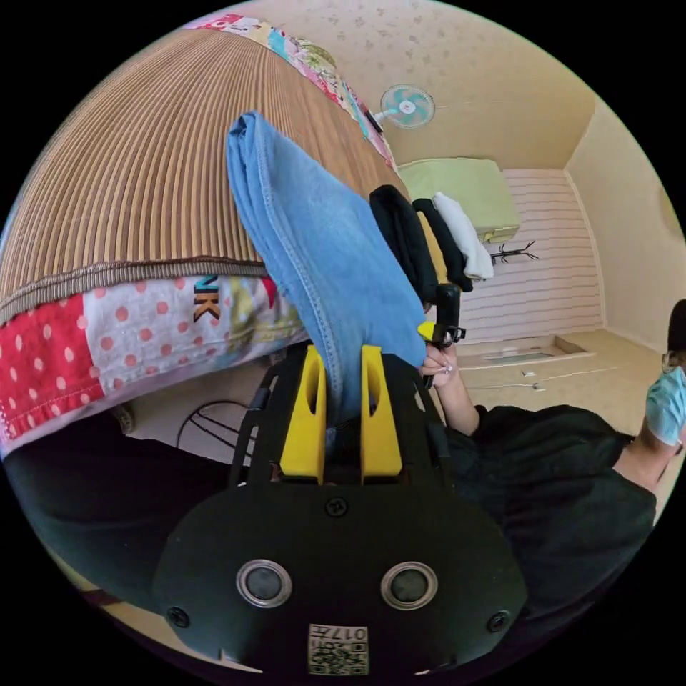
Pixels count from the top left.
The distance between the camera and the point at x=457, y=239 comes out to 2.2 feet.
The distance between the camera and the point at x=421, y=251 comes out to 1.8 feet.
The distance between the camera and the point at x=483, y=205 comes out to 5.0 feet.
